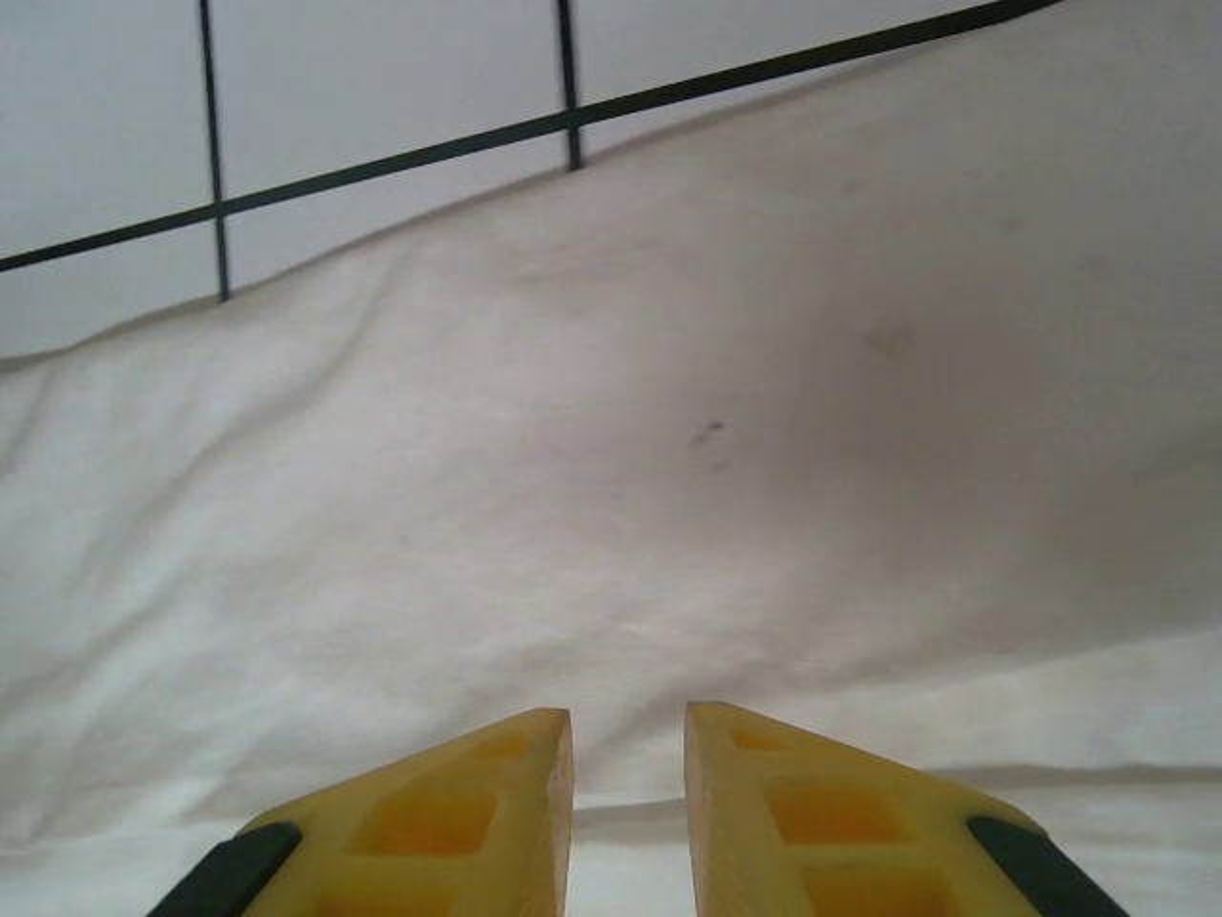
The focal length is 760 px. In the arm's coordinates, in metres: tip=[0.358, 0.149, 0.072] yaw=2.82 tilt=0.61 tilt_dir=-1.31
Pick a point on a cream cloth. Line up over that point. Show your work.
Cream cloth: pixel (669, 497)
Where the gripper would land: (732, 648)
Error right in the image ≈ -0.012 m
Error up in the image ≈ 0.030 m
Image right, in the arm's axes = (cos(yaw), sin(yaw)) = (cos(2.82), sin(2.82)) = (-0.949, 0.316)
Image up, in the arm's axes = (-sin(yaw), cos(yaw)) = (-0.316, -0.949)
Move = error right × image right + error up × image up = -0.012 × (-0.949, 0.316) + 0.030 × (-0.316, -0.949) = (0.002, -0.032) m
New position = tip + move = (0.358, 0.149) + (0.002, -0.032) = (0.360, 0.117) m
Distance to move = √(0.002² + (-0.032)²) = 0.032 m
Lined up already (within 0.02 m)? 0.032 ≥ 0.02, so no
